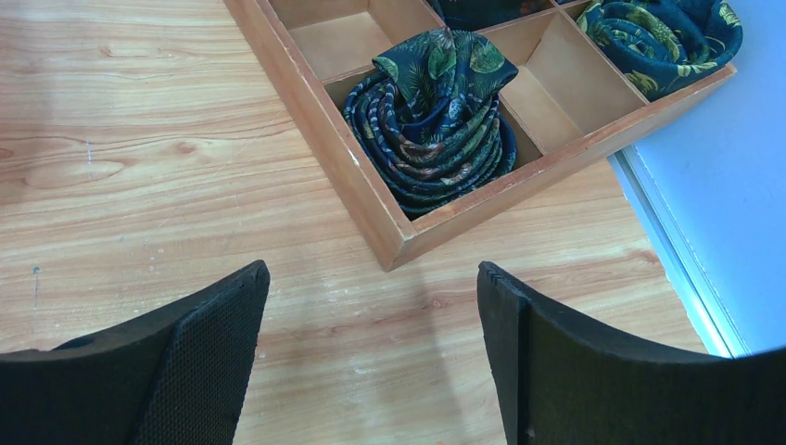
Please find the distance between the wooden tray @ (576, 111) and the gripper's fingertips. (in centimeters) approx. 19.5 centimeters
